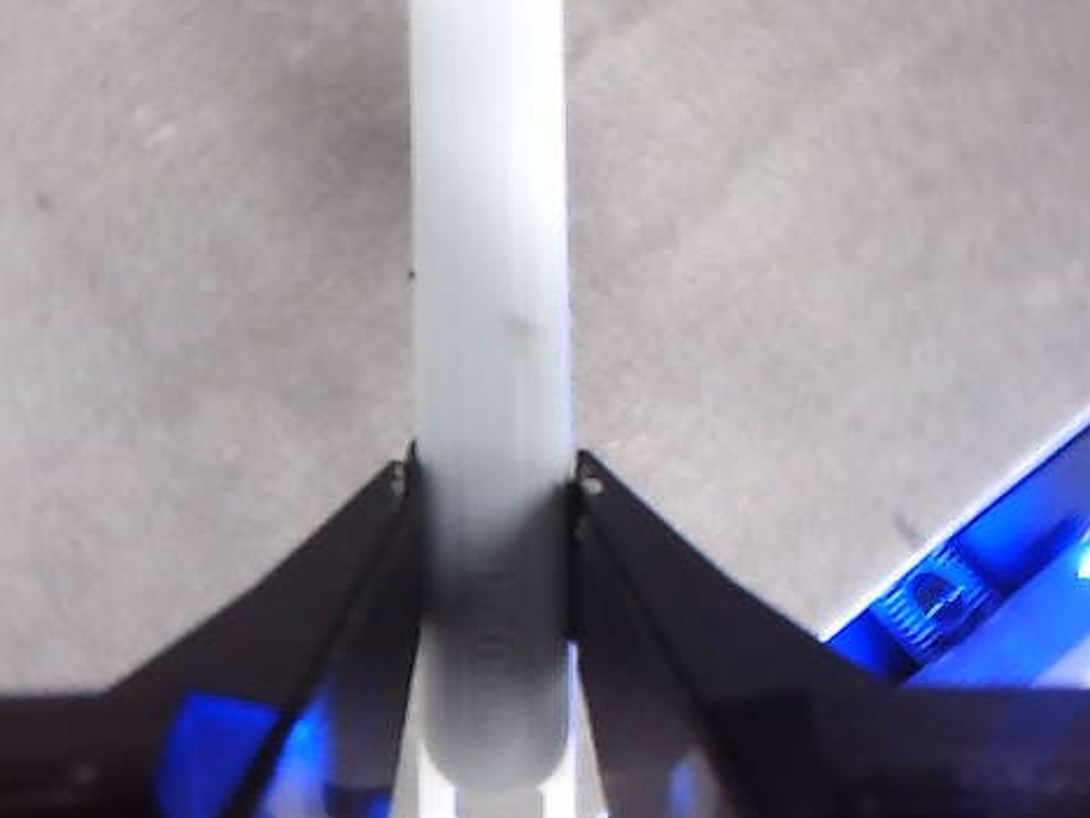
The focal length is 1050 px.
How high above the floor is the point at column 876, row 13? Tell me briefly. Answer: It's 0.0 cm up.
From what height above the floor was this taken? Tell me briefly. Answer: The camera is at 31.5 cm.
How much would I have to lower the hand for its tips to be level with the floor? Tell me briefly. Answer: The tips are 18.9 cm up.
